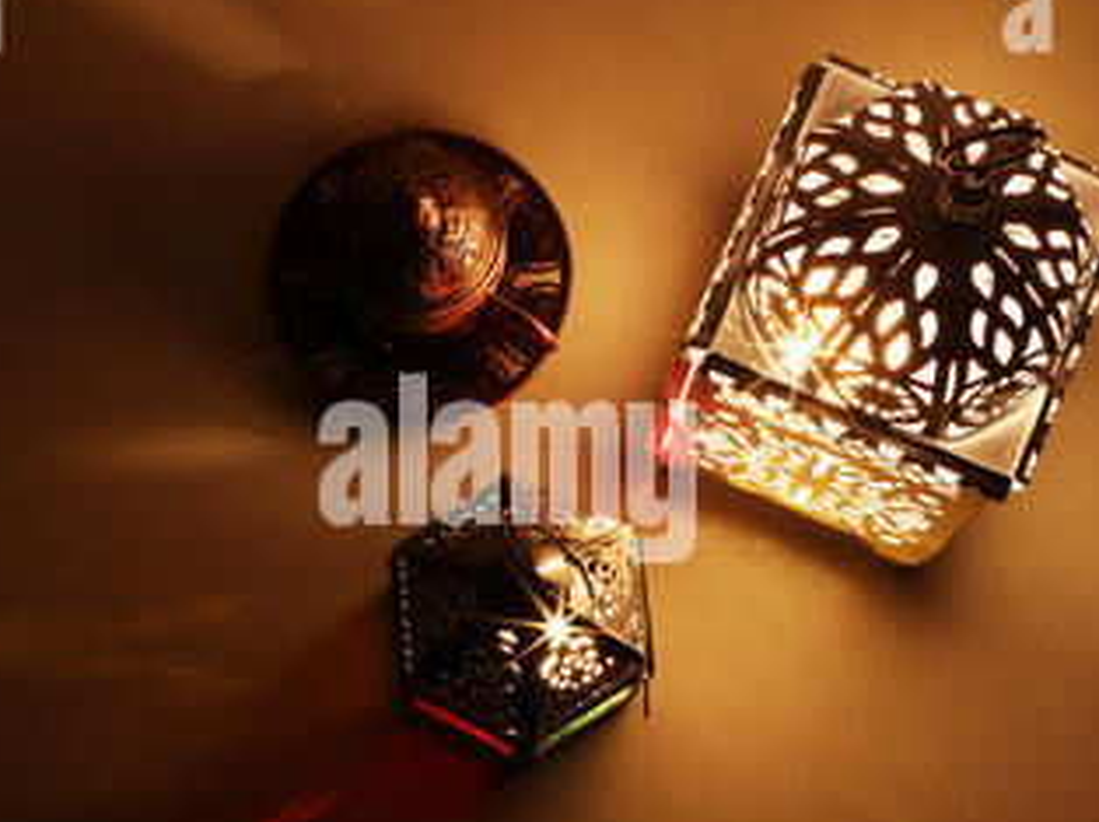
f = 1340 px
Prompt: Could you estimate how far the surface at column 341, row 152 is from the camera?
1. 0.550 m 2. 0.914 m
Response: 1

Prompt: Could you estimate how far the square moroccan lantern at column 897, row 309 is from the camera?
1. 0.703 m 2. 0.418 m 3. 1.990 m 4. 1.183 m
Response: 2

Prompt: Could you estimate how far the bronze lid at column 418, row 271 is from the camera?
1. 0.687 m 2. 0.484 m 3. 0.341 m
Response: 2

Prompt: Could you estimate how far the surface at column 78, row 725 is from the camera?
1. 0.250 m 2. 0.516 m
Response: 2

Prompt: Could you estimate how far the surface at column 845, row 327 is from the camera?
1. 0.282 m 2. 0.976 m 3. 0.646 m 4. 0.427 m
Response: 4

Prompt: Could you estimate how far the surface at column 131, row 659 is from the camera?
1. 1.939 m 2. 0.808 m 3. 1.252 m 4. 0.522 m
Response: 4

